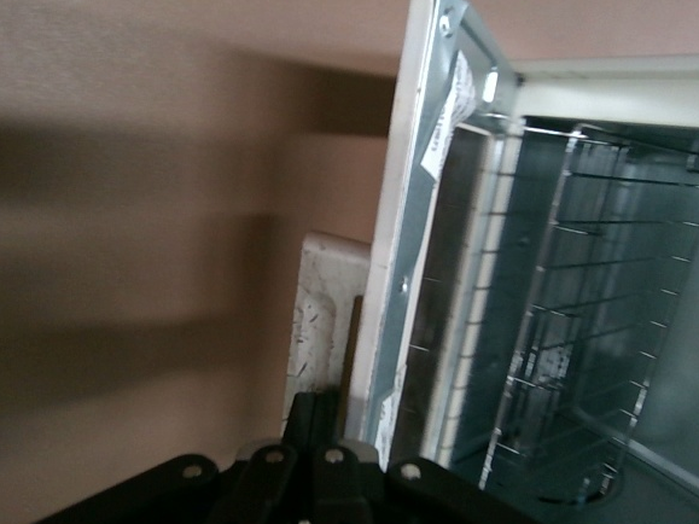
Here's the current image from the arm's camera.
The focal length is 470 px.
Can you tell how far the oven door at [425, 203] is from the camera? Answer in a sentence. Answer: In camera coordinates, the oven door at [425, 203] has a depth of 14 cm.
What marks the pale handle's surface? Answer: Dark specks and scuffs
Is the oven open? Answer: Yes, it's open
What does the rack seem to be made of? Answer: Metal wire
